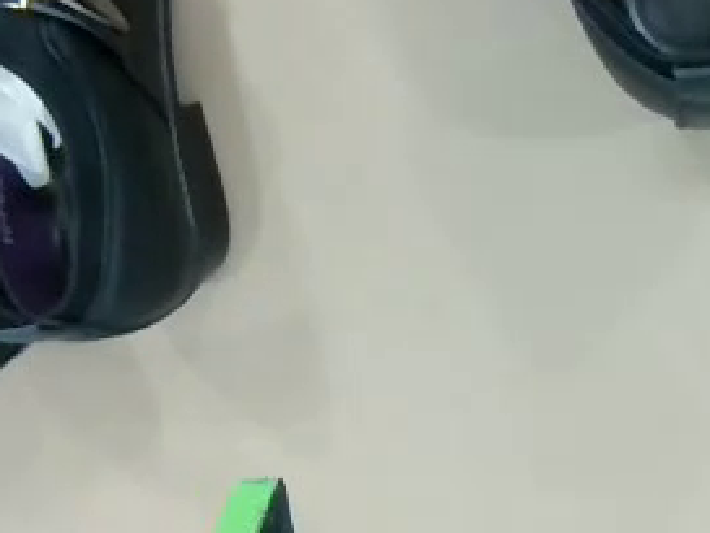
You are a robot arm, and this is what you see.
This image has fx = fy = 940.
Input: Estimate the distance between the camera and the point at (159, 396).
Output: 43.0 cm.
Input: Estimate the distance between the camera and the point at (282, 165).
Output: 36.9 cm.
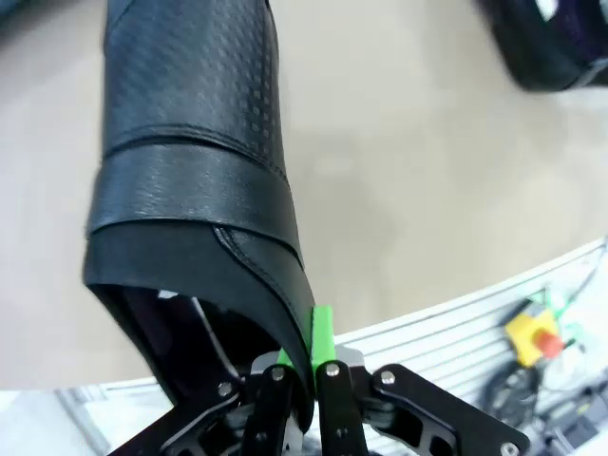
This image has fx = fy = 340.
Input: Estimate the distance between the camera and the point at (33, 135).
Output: 25.1 cm.
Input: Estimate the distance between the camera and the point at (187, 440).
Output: 8.1 cm.
